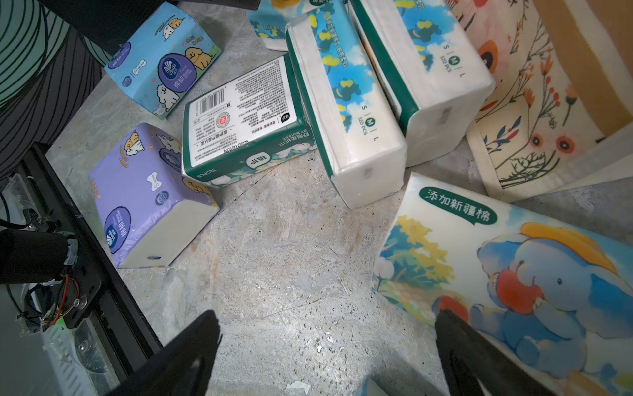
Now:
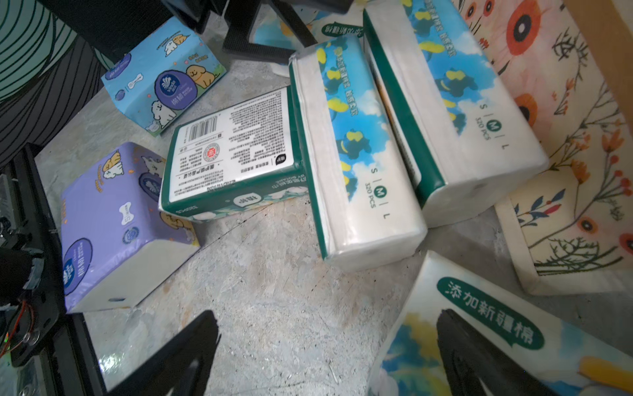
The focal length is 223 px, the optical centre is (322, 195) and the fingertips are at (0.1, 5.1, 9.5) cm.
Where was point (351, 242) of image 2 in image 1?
[351, 162]
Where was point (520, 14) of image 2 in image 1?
out of view
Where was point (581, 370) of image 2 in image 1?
[521, 232]
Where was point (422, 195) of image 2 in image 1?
[403, 125]
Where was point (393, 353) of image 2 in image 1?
[388, 244]
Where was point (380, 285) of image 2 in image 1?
[377, 217]
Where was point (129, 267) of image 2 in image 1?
[163, 226]
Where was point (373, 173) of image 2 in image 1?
[363, 109]
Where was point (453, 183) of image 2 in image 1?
[425, 107]
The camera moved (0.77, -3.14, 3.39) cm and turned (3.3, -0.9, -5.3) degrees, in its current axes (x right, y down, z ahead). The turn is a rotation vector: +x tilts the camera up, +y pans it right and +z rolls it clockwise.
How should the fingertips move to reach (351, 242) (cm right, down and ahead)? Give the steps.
Same point in image 1: (351, 162)
Lens distortion: small, but non-square pixels can throw off triangulation
Estimated depth ≈ 11.0 cm
Right of the camera ≈ 1.5 cm
Down from the camera ≈ 2.1 cm
From the fingertips = (right, down, depth) − fingertips = (1.5, 2.1, 11.0) − (0.1, 5.1, 9.5) = (1.4, -3.0, 1.5) cm
Is that point where the fingertips would close? no
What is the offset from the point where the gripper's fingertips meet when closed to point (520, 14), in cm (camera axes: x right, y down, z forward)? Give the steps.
Same point in image 1: out of view, so can't triangulate
Estimated depth ≈ 16.1 cm
Right of the camera ≈ 14.4 cm
Down from the camera ≈ -12.3 cm
From the fingertips = (right, down, depth) − fingertips = (14.4, -12.3, 16.1) − (0.1, 5.1, 9.5) = (14.3, -17.4, 6.6) cm
Is that point where the fingertips would close? no
